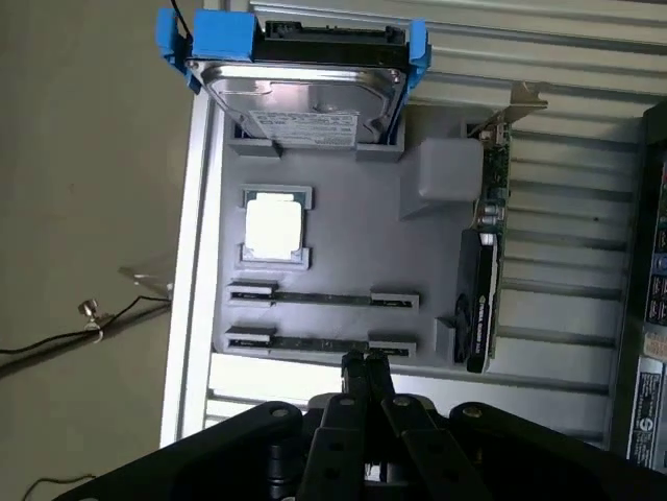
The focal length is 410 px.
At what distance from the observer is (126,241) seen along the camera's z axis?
1.204m

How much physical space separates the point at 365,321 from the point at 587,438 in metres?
0.206

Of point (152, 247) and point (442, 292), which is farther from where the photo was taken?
point (152, 247)

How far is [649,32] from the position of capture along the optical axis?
32.2 centimetres

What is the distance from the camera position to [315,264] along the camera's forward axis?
0.327m

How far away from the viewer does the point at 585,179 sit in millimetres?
327

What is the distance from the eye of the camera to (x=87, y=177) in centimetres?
121.3

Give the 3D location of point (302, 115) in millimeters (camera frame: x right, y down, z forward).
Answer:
(-17, -80, 234)

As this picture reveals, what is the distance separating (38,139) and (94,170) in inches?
8.02

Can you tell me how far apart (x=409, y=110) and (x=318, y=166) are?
0.085 meters

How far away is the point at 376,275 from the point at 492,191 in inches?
4.31

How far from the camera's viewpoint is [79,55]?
1.216m

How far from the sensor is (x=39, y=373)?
4.002ft

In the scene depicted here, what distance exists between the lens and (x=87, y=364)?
1216mm

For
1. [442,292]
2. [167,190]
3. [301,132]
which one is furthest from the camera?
[167,190]

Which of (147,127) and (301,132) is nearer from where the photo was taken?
(301,132)

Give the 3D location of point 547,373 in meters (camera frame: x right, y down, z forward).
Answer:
(0.175, 0.096, 0.331)

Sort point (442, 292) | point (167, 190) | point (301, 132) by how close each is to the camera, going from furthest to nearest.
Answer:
point (167, 190), point (442, 292), point (301, 132)

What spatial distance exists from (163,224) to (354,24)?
101.2 cm

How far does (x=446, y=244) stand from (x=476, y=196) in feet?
0.452

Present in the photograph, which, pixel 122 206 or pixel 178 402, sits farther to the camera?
pixel 122 206

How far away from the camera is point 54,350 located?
0.437 meters

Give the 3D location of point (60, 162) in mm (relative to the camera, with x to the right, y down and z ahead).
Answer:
(-815, -278, 1218)
